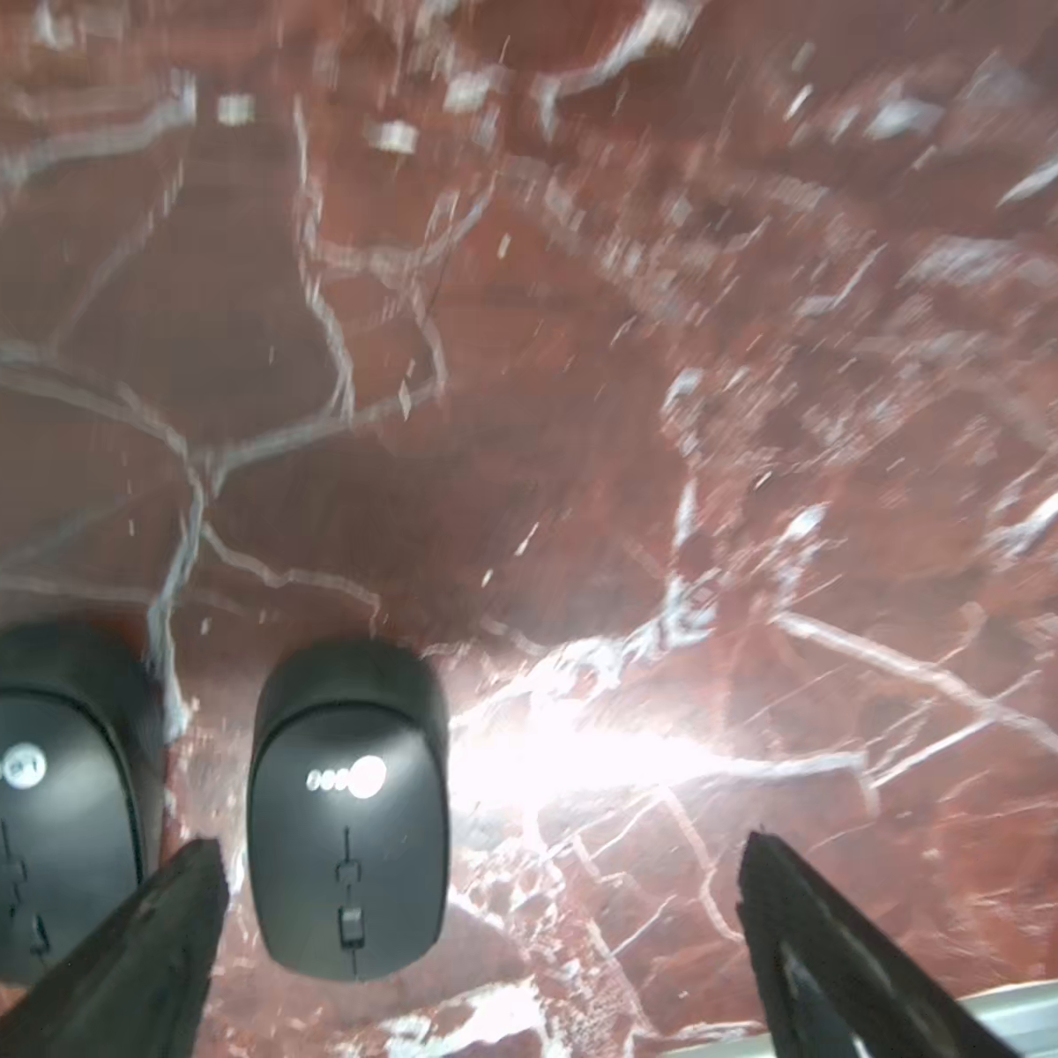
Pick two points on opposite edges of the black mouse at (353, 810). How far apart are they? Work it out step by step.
True span ≈ 5.7 cm
Edge pixels: (247, 810), (448, 810)
Span in the image = 448 - 247 = 201 px
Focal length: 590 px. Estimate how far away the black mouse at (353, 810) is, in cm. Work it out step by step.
Distance from the camera = focal length × true span / span in the image = 590 × 5.7 / 201 = 16.7 cm
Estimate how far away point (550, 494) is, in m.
0.200
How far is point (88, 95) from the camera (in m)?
0.182
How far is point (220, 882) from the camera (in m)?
0.095
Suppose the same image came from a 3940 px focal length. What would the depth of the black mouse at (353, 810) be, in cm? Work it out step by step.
Distance from the camera = focal length × true span / span in the image = 3940 × 5.7 / 201 = 111.7 cm
